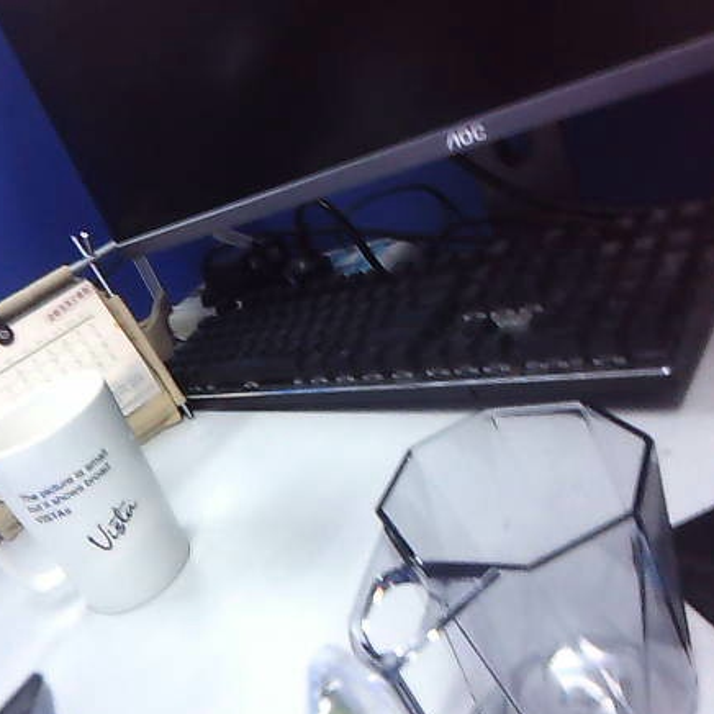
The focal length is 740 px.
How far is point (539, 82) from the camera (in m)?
0.422
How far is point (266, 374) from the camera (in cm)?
56.4
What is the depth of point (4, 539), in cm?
58.1
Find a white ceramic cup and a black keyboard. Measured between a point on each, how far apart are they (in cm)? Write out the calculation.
White ceramic cup: pixel (63, 459), depth ≈ 38.3 cm
Black keyboard: pixel (575, 310), depth ≈ 41.3 cm
Difference in the image plane ≈ 28.8 cm
Depth difference = 41.3 − 38.3 = 3.0 cm
Straight-line distance = √(difference in the image plane² + depth difference²) = √(28.8² + 3.0²) = 29.0 cm
